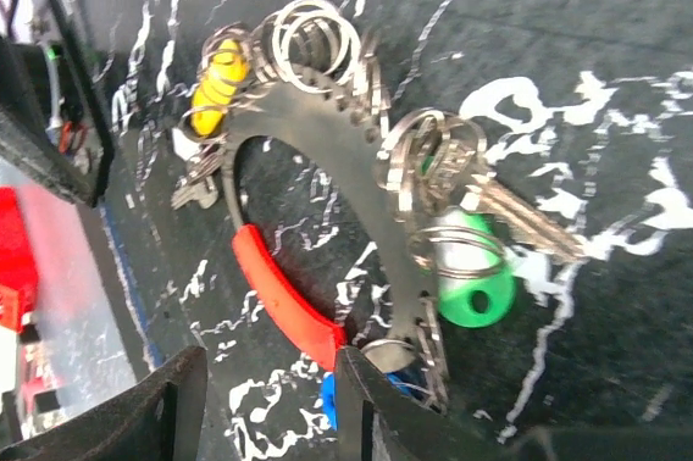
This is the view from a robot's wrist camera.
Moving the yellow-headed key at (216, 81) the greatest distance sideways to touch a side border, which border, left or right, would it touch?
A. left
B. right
B
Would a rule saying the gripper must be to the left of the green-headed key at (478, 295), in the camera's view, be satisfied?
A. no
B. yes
B
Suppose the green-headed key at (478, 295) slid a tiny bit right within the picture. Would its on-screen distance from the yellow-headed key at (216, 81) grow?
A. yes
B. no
A
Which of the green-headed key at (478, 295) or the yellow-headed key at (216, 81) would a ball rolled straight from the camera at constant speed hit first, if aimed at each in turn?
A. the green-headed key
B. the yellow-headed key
A
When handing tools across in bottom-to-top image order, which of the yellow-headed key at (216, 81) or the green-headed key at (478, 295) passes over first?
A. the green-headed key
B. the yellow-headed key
A
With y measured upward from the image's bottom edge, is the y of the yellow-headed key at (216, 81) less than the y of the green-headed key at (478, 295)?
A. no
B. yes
A
